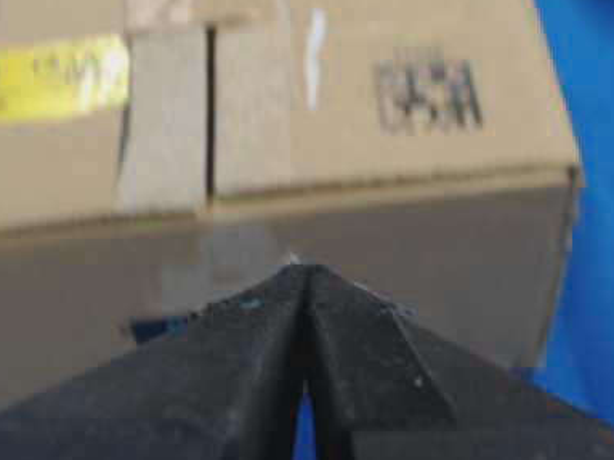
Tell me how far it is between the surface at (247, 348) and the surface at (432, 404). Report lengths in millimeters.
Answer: 25 mm.
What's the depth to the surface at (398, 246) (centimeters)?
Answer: 28.6 cm.
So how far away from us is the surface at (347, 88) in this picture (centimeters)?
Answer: 29.7 cm.
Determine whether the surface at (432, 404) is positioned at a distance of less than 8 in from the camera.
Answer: Yes.
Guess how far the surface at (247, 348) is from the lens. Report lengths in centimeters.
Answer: 10.2 cm.
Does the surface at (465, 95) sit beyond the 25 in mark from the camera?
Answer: No.
